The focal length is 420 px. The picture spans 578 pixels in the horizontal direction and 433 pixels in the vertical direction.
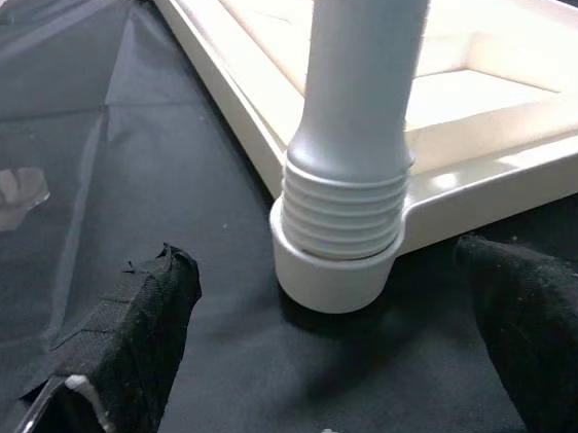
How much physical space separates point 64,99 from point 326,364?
10.09 inches

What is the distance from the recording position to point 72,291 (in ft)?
0.57

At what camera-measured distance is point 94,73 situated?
319mm

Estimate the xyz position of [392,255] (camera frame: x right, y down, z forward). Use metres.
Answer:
(0.036, 0.014, 0.146)

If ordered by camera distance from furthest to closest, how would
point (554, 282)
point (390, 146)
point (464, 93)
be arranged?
point (464, 93) > point (390, 146) > point (554, 282)

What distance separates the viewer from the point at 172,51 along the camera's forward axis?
1.144ft

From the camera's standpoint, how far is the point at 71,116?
274 millimetres

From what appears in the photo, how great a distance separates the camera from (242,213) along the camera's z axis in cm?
21.0

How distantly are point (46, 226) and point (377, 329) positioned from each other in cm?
16.1

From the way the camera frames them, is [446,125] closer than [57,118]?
Yes

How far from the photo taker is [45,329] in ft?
0.53

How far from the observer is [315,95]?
0.11 m

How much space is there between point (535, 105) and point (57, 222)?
229 millimetres

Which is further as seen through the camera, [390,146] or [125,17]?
[125,17]

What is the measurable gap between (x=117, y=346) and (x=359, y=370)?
0.10 meters

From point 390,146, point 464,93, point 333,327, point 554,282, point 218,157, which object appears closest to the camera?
point 554,282

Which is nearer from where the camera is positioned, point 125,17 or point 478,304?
point 478,304

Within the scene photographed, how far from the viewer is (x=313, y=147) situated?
0.388 feet

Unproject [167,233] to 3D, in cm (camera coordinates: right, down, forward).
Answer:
(-5.7, 0.8, 19.6)

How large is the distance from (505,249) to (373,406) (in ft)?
0.27

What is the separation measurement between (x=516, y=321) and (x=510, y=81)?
29.6 centimetres

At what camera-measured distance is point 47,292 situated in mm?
174

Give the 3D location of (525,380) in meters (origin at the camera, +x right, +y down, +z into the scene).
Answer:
(0.043, 0.030, 0.074)
